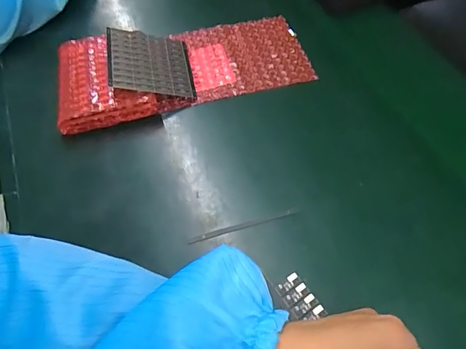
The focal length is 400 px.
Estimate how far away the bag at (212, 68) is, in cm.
45.3
